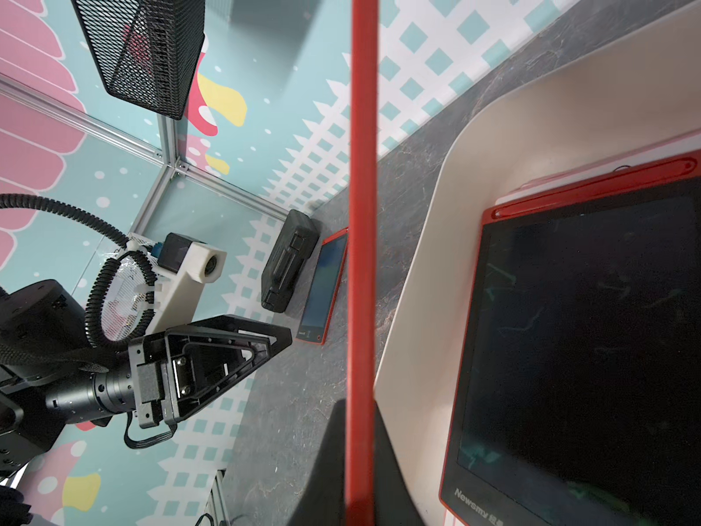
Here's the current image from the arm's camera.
Question: what is distance of point (275,467) to the camera
Answer: Estimated at 52.5 cm.

Question: what is distance of point (185,452) to the camera
Answer: Estimated at 81.3 cm.

Question: what is distance of point (199,510) to the camera
Answer: Estimated at 81.0 cm.

